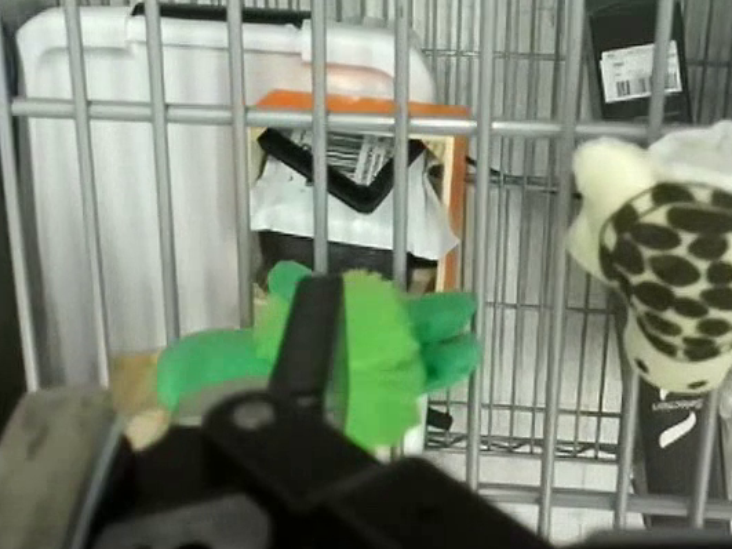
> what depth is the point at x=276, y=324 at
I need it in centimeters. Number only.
24.5
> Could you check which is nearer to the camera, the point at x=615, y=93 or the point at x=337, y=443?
point at x=337, y=443
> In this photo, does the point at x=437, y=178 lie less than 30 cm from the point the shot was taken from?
No
